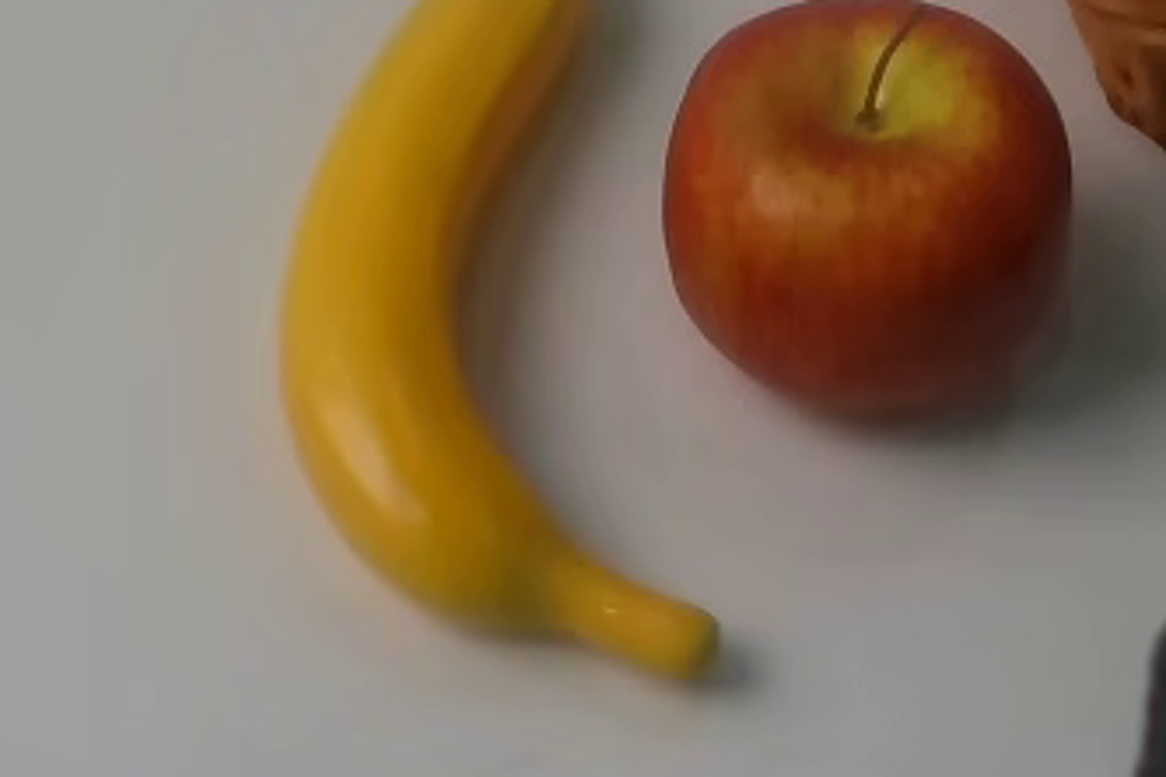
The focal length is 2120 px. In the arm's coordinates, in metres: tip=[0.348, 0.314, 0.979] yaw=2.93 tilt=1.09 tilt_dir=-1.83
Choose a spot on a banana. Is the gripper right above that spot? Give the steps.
Banana: pixel (425, 299)
Going straight down, the gripper lands: below the picture
Offset right in the picture: about 0.027 m
Offset up in the picture: about 0.198 m
Picture right, in the arm's axes = (cos(yaw), sin(yaw)) = (cos(2.93), sin(2.93)) = (-0.978, 0.210)
Picture up, in the arm's axes = (-sin(yaw), cos(yaw)) = (-0.210, -0.978)
Move = offset right * picture right + offset up * picture up = 0.027 * (-0.978, 0.210) + 0.198 * (-0.210, -0.978) = (-0.068, -0.188) m
Goal = tip + move = (0.348, 0.314) + (-0.068, -0.188) = (0.280, 0.126) m
Distance to move = sqrt((-0.068)^2 + (-0.188)^2) = 0.200 m
Lined up (within 0.02 m)? 0.200 >= 0.02, so no
